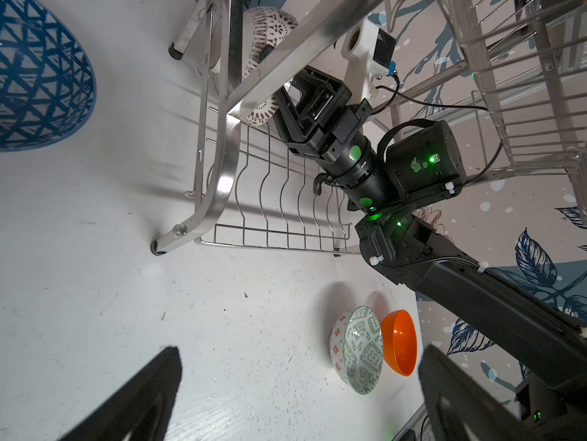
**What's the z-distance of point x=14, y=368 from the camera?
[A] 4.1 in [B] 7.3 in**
B

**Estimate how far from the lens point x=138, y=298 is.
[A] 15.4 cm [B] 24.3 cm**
B

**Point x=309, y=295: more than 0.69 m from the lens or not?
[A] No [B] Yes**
A

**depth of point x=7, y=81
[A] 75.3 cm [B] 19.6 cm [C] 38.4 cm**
B

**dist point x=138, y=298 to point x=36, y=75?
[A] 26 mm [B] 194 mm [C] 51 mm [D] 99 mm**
B

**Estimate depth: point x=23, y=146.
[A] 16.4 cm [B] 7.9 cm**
A

